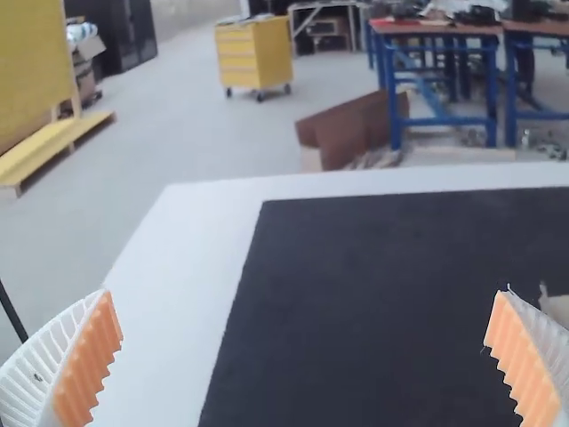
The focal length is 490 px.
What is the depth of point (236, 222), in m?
0.952
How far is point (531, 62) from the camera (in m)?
3.852
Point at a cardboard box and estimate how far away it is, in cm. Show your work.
Pixel: (354, 128)
Opposite edges: (336, 105), (355, 158)
Size in the image = √((355 − 336)² + (158 − 105)²) = 56 px
Physical size ≈ 37.5 cm
Depth = focal length × physical size / size in the image = 490 × 37.5 / 56 = 328.1 cm
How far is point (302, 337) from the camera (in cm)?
62.8
